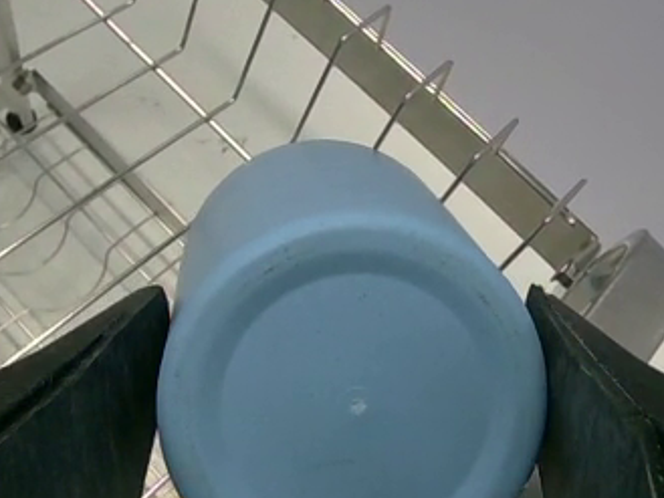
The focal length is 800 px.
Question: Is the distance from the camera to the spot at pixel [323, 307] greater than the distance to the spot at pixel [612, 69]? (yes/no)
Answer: no

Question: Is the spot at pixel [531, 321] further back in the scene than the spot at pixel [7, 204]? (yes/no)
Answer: no

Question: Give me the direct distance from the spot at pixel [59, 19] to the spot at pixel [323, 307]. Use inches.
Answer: 26.2

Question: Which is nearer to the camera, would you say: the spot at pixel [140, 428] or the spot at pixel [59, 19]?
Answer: spot at pixel [140, 428]

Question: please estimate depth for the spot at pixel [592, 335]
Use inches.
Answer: 4.4

